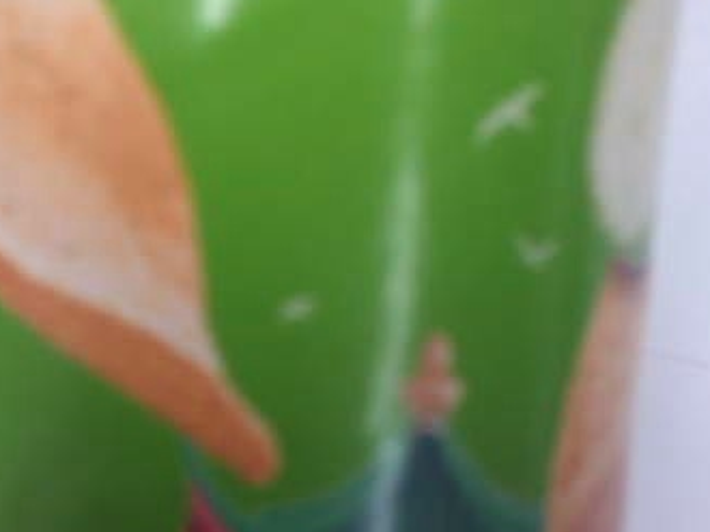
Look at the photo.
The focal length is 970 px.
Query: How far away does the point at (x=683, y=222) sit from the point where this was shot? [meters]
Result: Roughly 0.19 metres from the viewpoint.
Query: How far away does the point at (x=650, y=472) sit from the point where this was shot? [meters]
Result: Roughly 0.19 metres from the viewpoint.
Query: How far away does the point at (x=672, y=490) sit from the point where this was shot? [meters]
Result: Roughly 0.19 metres from the viewpoint.
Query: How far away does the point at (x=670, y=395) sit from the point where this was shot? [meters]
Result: Roughly 0.19 metres from the viewpoint.
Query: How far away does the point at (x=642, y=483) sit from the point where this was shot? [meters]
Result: Roughly 0.19 metres from the viewpoint.
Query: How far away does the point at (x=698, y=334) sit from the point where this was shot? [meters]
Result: Roughly 0.19 metres from the viewpoint.
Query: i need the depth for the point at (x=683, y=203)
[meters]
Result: It's 0.19 metres away.
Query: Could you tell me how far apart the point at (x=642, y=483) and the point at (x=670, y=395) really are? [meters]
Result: Close to 0.02 metres.
